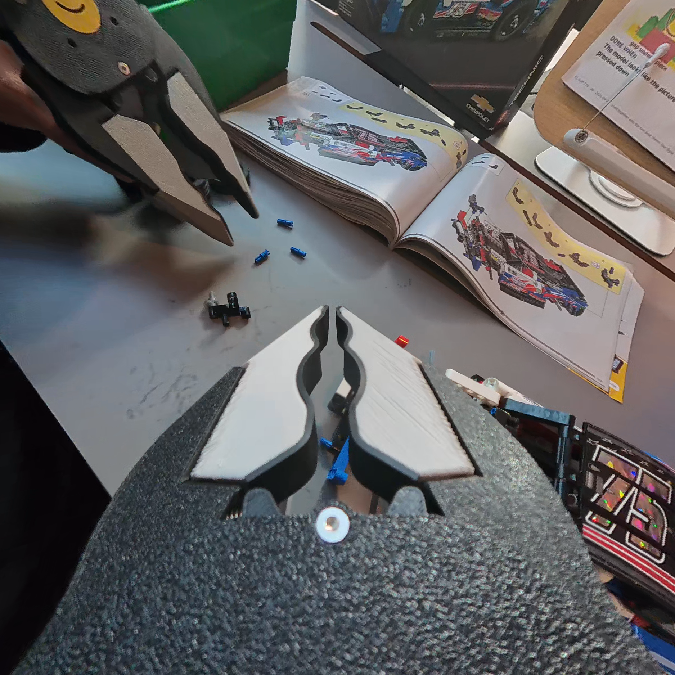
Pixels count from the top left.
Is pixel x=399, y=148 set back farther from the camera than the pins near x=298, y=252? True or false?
True
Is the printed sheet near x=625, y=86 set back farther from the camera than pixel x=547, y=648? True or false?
True
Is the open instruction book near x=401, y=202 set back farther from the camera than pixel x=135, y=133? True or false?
True
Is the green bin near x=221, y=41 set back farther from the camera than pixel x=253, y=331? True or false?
True
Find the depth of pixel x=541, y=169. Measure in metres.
The depth is 0.438 metres.
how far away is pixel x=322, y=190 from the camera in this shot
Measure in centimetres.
30.1 centimetres, roughly.
